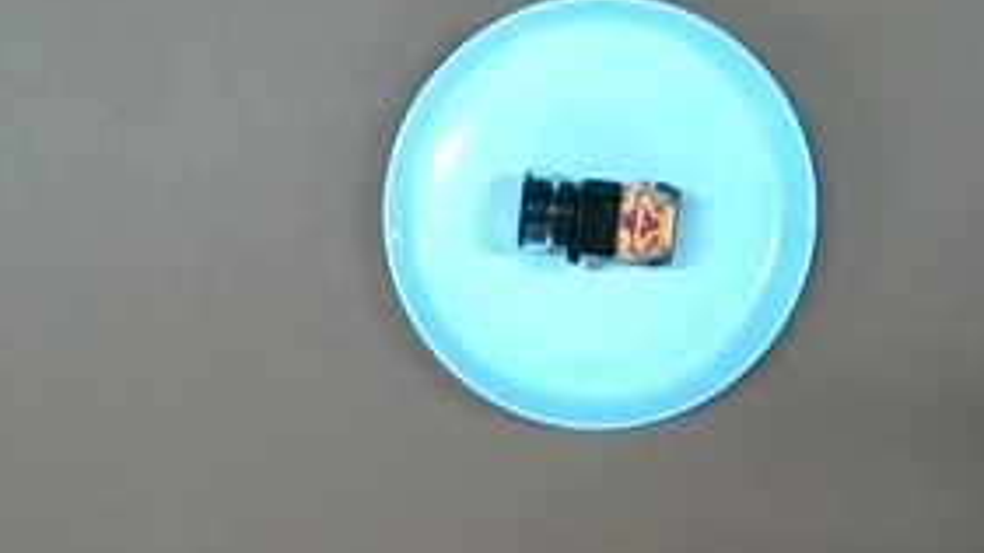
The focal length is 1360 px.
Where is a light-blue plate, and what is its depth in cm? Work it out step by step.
Position in the image: (579, 89)
Opposite edges: (386, 211), (814, 211)
Apparent size = 814 - 386 = 428 px
True size: about 18.4 cm
Distance = focal length * true size / apparent size = 1360 * 18.4 / 428 = 58.5 cm
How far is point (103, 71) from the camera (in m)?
0.60
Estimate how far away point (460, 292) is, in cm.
60.1
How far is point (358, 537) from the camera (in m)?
0.62
